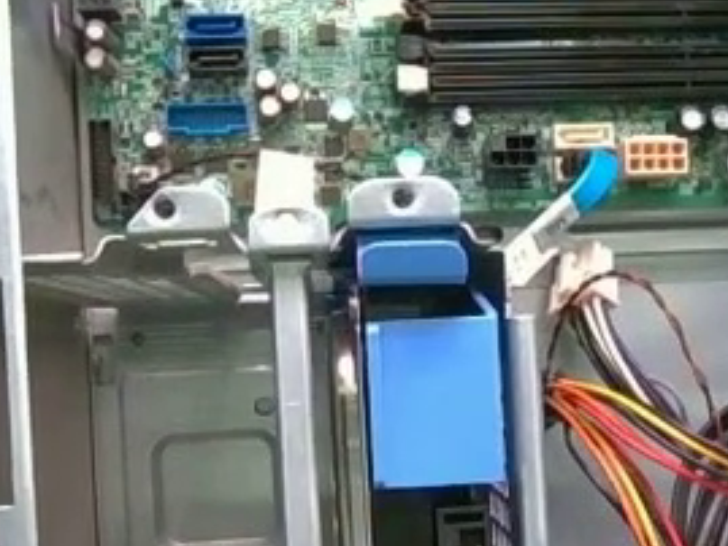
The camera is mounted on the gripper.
* **the blue-framed grey metal disk at pixel 428,390 to pixel 9,206 straight line:** 6.8 cm.
* **lens-to-blue-framed grey metal disk at pixel 428,390 distance:** 16.9 cm.
* **lens-to-pixel 450,41 distance:** 31.1 cm.
* **line length pixel 450,41 to pixel 136,366:** 13.2 cm.
